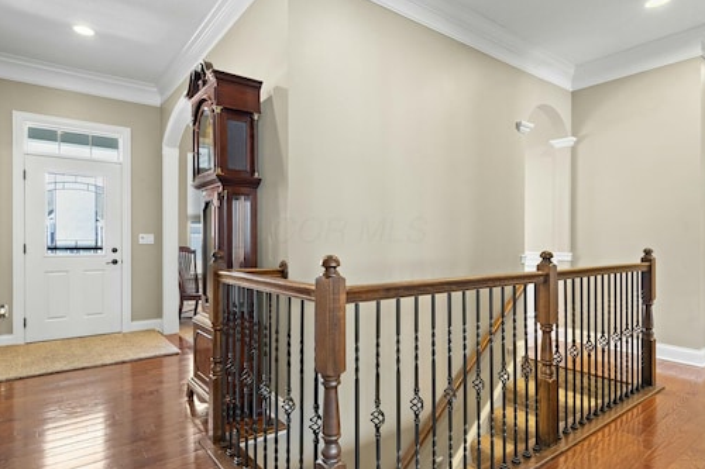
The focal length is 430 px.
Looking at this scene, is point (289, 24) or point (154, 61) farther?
point (154, 61)

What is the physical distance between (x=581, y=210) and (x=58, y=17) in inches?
216

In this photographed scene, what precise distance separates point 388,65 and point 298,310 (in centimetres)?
191

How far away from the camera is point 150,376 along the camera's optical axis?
3638mm

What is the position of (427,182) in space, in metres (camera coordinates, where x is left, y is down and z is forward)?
(-0.60, -0.42, 3.46)

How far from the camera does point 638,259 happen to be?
4439mm

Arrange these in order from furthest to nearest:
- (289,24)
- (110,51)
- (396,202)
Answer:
1. (110,51)
2. (396,202)
3. (289,24)

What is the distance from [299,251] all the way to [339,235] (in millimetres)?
318

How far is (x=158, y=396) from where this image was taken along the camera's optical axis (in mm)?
3204

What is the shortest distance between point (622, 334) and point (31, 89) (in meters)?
6.08

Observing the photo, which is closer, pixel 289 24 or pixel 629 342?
pixel 289 24

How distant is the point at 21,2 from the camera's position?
131 inches

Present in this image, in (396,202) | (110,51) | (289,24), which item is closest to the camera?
(289,24)

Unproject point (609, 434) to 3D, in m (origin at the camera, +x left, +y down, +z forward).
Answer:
(-1.54, 1.20, 2.65)

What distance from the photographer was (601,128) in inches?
186

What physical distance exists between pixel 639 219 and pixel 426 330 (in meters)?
2.68

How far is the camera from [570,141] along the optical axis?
16.1 ft

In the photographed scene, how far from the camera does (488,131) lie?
3982mm

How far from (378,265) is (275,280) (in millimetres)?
1304

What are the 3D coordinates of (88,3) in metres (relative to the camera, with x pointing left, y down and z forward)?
(2.13, -1.86, 3.34)

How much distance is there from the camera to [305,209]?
2729 millimetres

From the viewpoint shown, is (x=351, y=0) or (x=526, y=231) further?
(x=526, y=231)

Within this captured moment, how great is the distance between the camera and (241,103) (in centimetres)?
282
